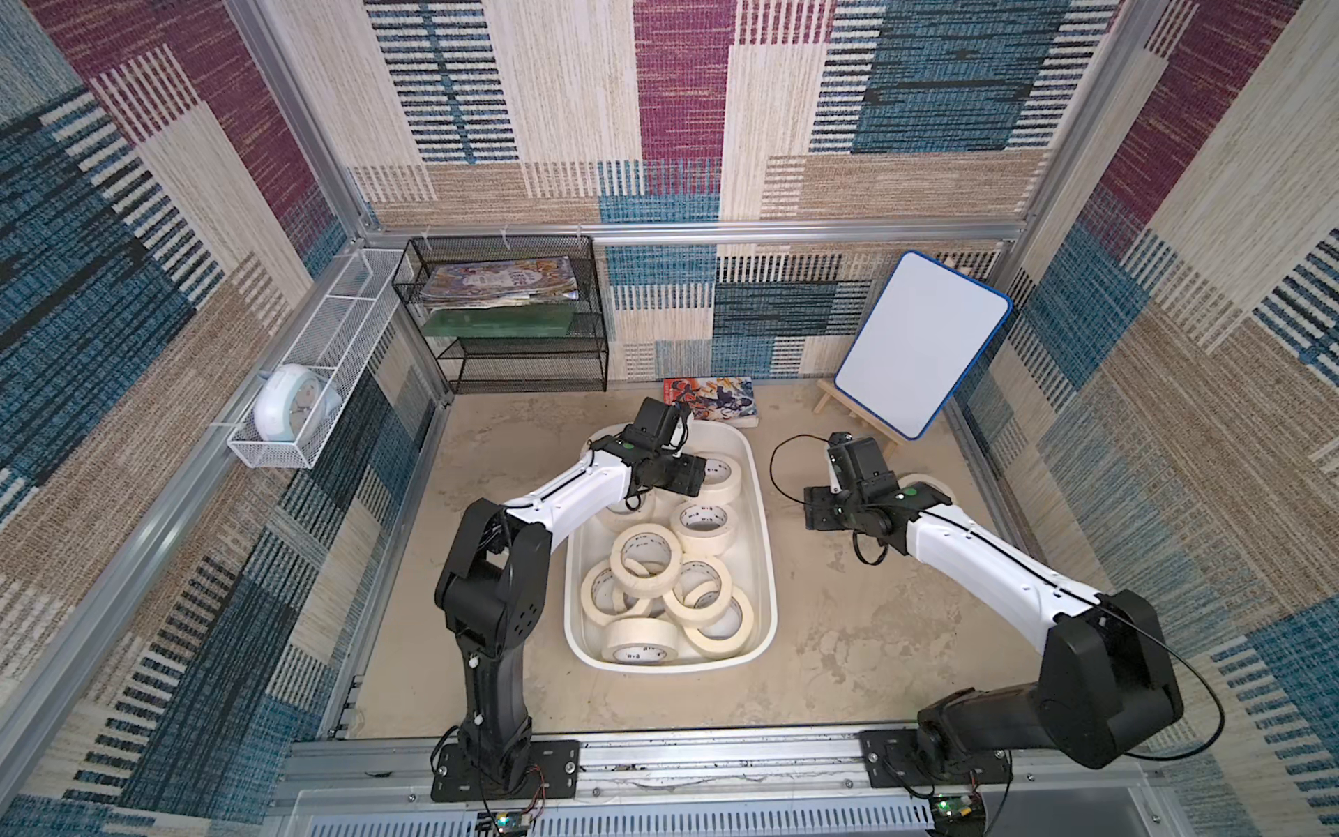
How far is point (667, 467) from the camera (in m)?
0.82
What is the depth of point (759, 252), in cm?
103.0
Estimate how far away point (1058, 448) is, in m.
0.93
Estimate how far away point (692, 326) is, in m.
1.16
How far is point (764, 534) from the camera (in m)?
0.89
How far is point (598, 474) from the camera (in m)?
0.64
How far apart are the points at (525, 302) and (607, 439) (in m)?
0.28
